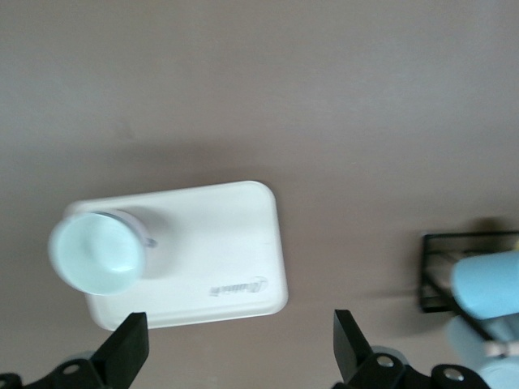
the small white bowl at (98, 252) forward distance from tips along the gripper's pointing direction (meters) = 0.30
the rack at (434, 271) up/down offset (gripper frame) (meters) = 0.08 down
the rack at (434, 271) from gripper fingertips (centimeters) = 44
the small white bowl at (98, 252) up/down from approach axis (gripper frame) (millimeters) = 46 down
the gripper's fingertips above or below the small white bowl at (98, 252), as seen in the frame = below
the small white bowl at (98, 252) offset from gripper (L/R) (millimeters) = 236 to the left
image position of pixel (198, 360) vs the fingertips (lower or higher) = lower
